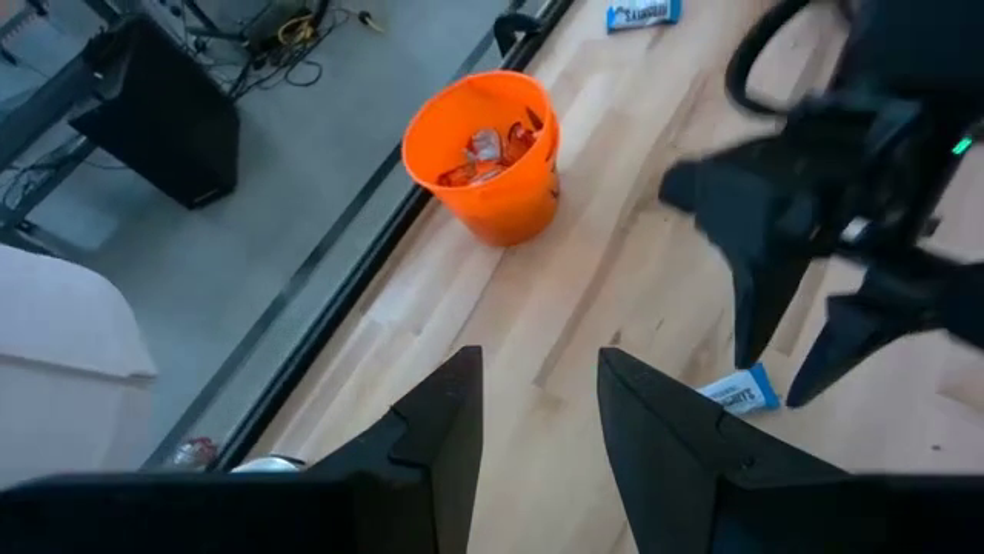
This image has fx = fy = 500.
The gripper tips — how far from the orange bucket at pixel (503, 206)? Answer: Distance is 35.9 centimetres.
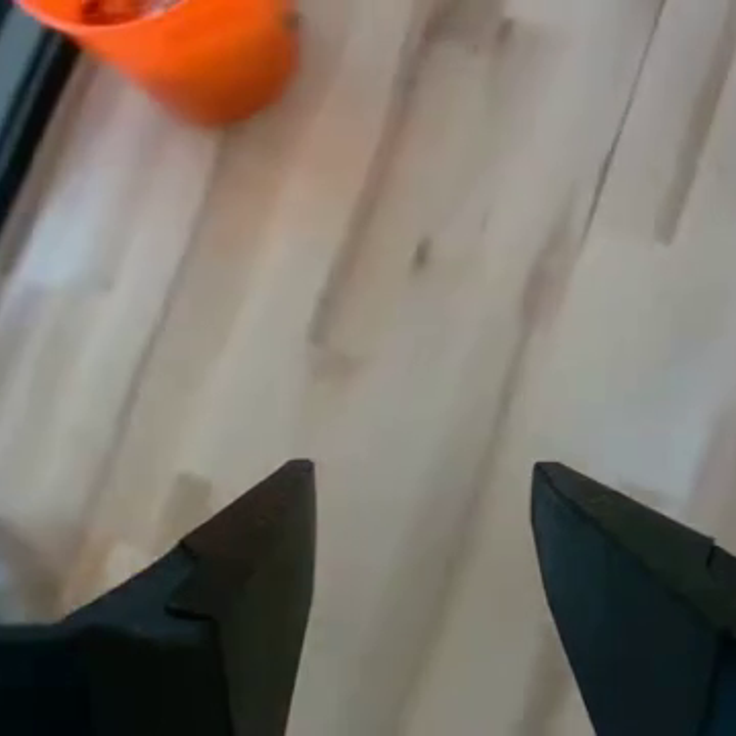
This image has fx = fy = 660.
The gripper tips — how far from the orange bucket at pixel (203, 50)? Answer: Distance is 31.1 centimetres.
